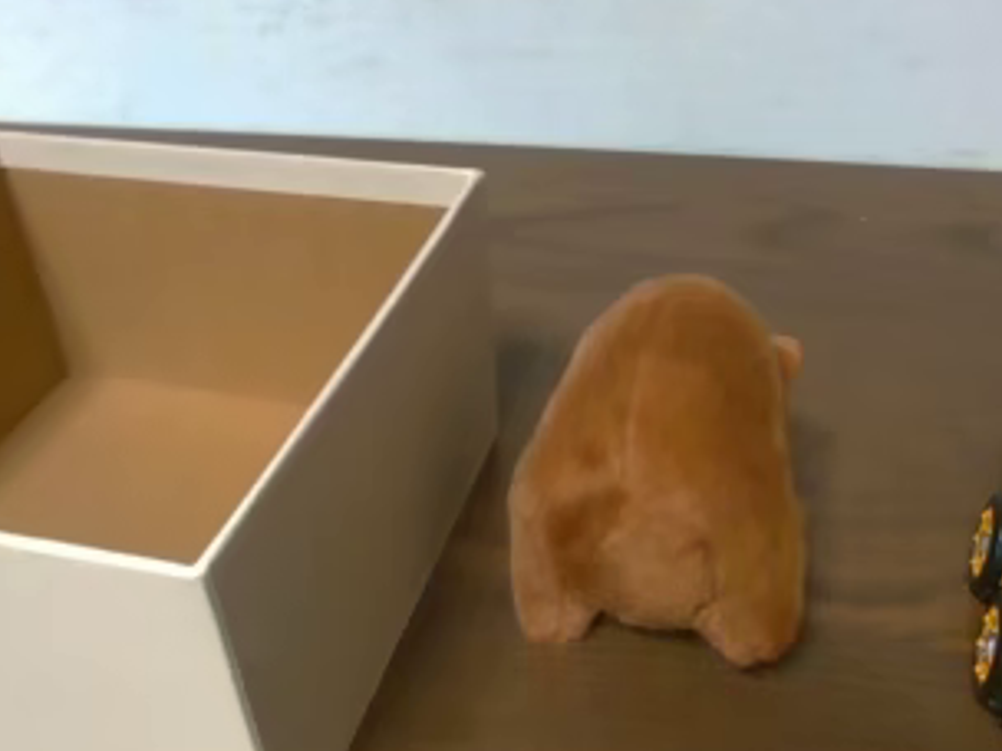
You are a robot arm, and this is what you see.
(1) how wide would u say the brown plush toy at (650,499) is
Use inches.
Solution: Approximately 2.9 in.
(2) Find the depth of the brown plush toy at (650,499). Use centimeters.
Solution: Approximately 27.9 cm.
